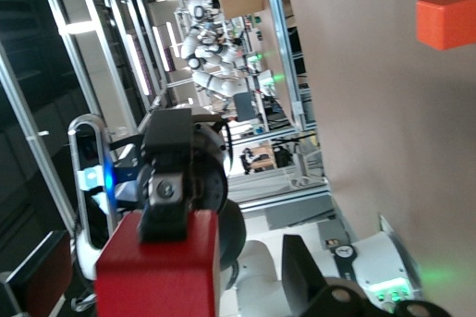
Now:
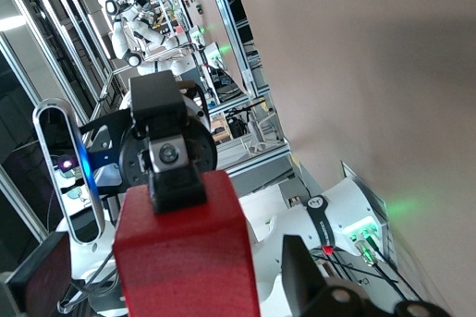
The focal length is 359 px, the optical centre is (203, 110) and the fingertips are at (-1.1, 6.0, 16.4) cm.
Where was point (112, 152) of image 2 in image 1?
[135, 170]
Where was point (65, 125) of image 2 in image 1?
[95, 140]
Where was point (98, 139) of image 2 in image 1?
[128, 154]
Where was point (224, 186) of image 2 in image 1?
[206, 228]
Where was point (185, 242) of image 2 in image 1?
[158, 275]
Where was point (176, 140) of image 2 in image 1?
[176, 178]
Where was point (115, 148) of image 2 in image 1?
[138, 167]
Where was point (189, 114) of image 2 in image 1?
[208, 149]
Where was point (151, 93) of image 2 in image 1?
[162, 131]
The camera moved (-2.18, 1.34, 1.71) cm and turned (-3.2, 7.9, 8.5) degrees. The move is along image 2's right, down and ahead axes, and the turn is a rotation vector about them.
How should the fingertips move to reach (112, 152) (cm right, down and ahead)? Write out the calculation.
Same point in image 1: (135, 170)
Lens distortion: small
Corrected for the turn = (135, 170) rotated by (3.2, -7.9, -8.5) degrees = (92, 165)
Shift in x = 92 − 112 = -20 px
Pixels from centre = 92 − 203 = -111 px
Depth = (focal length × move right − pixels from centre × move ahead) ÷ shift = (359 × (-2.18) − (-111) × 1.71) ÷ (-20) = (-782.62 − (-189.81)) ÷ (-20) = -592.81 ÷ (-20) = 29.6 cm
Right of the camera = (x − centre x) × depth ÷ focal length = (112 − 203) × 29.6 ÷ 359 = -7.5 cm
Down from the camera = (y − centre y) × depth ÷ focal length = (152 − 110) × 29.6 ÷ 359 = 3.5 cm
Offset = (right, down, depth) − fingertips = (-7.5, 3.5, 29.6) − (-1.1, 6.0, 16.4) = (-6.4, -2.5, 13.2) cm
Would closing now pinch that exact spot? no
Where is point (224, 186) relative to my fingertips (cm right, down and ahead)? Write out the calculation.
Same point in image 1: (206, 228)
Lens distortion: small
Corrected for the turn = (206, 228) rotated by (3.2, -7.9, -8.5) degrees = (173, 209)
Shift in x = 173 − 224 = -51 px
Pixels from centre = 173 − 203 = -30 px
Depth = (focal length × move right − pixels from centre × move ahead) ÷ shift = (359 × (-2.18) − (-30) × 1.71) ÷ (-51) = (-782.62 − (-51.3)) ÷ (-51) = -731.32 ÷ (-51) = 14.3 cm
Right of the camera = (x − centre x) × depth ÷ focal length = (224 − 203) × 14.3 ÷ 359 = 0.8 cm
Down from the camera = (y − centre y) × depth ÷ focal length = (186 − 110) × 14.3 ÷ 359 = 3.0 cm
Offset = (right, down, depth) − fingertips = (0.8, 3.0, 14.3) − (-1.1, 6.0, 16.4) = (1.9, -3.0, -2.1) cm
Would closing now pinch that exact spot? no
